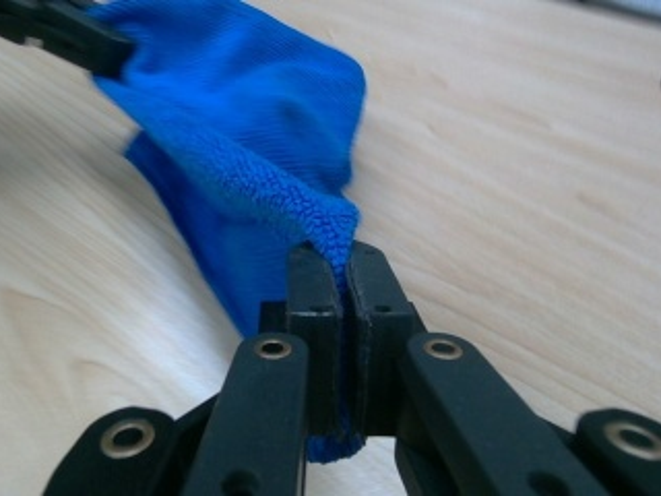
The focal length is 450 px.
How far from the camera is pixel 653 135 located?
287 millimetres

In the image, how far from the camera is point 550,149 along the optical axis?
0.273m

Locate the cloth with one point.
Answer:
[238, 94]

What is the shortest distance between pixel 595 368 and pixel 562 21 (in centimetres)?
31.7

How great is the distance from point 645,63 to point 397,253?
27.0cm

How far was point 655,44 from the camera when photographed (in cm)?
36.3

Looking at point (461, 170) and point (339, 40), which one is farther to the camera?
point (339, 40)

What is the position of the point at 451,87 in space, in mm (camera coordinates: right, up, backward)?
(81, 109, -312)

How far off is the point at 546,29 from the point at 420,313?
30.0 centimetres

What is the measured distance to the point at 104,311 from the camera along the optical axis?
186mm

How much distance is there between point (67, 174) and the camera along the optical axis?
0.785 feet

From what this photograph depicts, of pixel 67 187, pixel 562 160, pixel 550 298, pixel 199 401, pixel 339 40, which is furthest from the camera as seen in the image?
pixel 339 40

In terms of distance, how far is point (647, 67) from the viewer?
339 mm

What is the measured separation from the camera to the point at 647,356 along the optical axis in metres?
0.190

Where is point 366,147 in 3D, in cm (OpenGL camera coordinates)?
(2.1, 5.9, -26.6)

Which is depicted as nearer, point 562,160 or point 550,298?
point 550,298

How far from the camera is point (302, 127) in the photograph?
18.5 cm

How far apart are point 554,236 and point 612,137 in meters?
0.101
